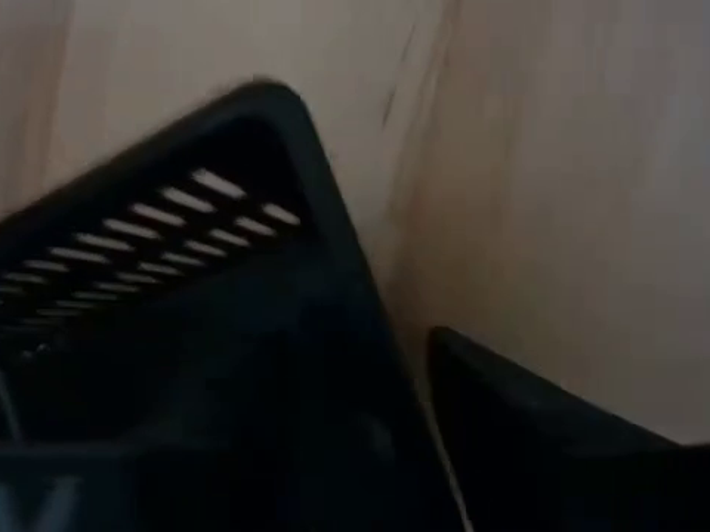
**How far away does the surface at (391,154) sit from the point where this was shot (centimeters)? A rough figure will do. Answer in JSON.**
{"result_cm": 11}

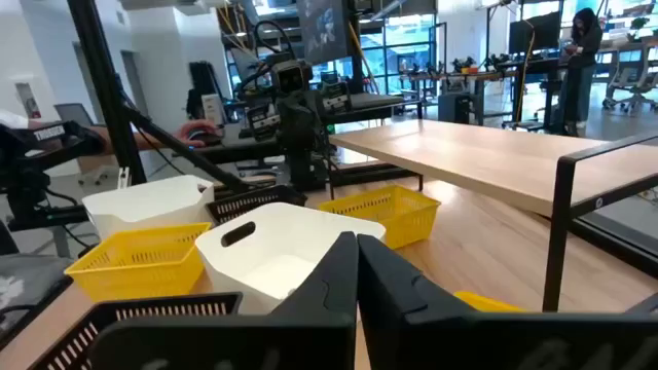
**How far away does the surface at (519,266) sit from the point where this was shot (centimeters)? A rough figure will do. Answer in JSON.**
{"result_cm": 41}

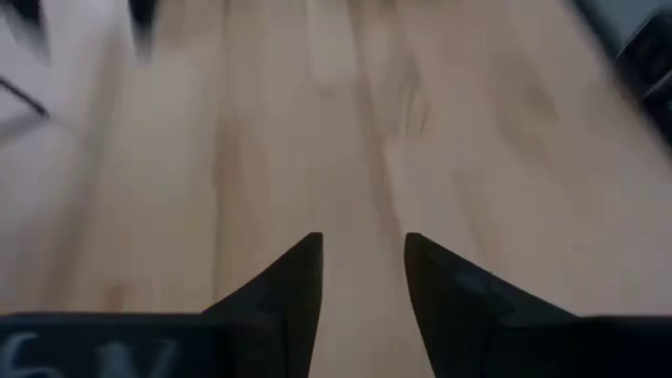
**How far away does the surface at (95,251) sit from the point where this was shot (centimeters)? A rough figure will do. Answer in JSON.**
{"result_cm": 27}

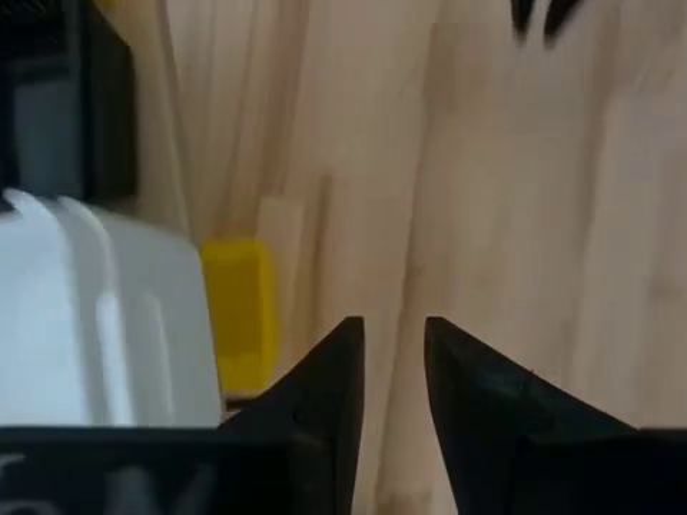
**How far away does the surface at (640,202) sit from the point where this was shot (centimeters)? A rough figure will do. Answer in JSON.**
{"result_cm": 35}

